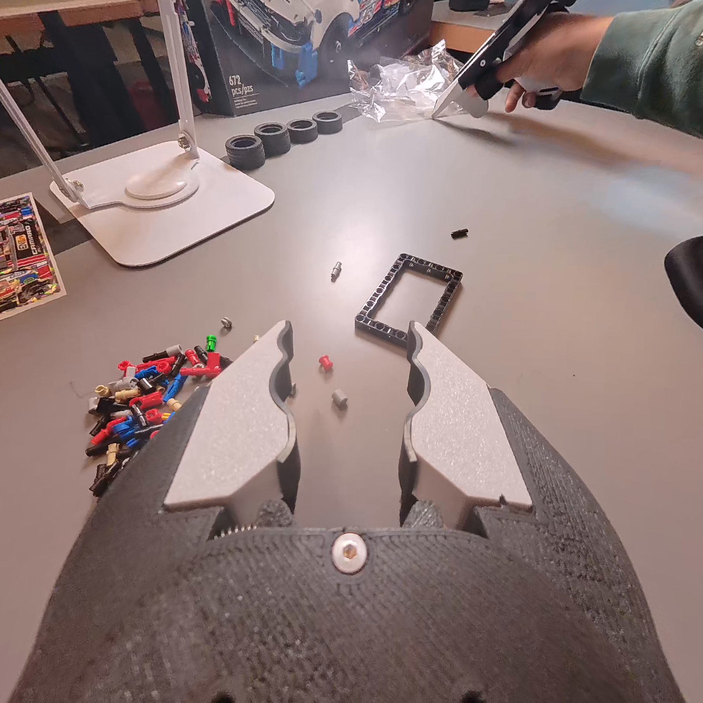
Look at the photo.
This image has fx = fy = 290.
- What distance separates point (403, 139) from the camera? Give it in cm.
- Around 40.9 cm.
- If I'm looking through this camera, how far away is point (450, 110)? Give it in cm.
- About 44.6 cm.
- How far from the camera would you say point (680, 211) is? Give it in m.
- Estimated at 0.304 m.
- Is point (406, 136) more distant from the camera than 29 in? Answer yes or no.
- no
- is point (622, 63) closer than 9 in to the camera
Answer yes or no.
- no
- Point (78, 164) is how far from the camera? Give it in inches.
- It's roughly 14.4 in from the lens.
